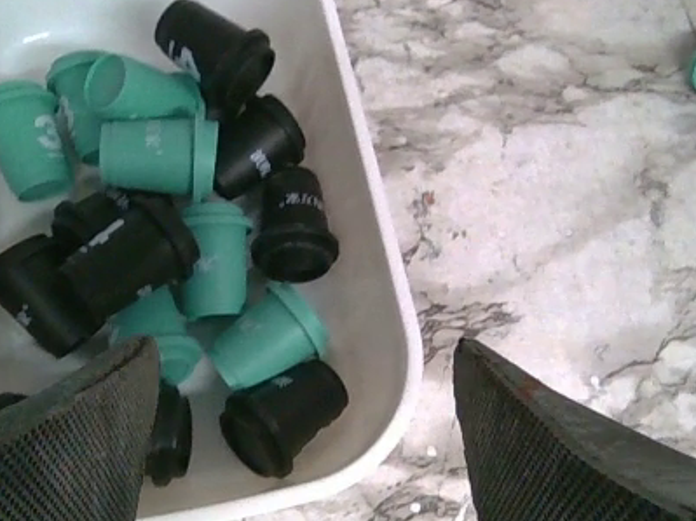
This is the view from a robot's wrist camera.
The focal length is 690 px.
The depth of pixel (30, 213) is 28.0 centimetres.
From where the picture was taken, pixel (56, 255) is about 25.3 centimetres away.
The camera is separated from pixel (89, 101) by 26.0 centimetres.
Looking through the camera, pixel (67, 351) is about 25.1 centimetres away.
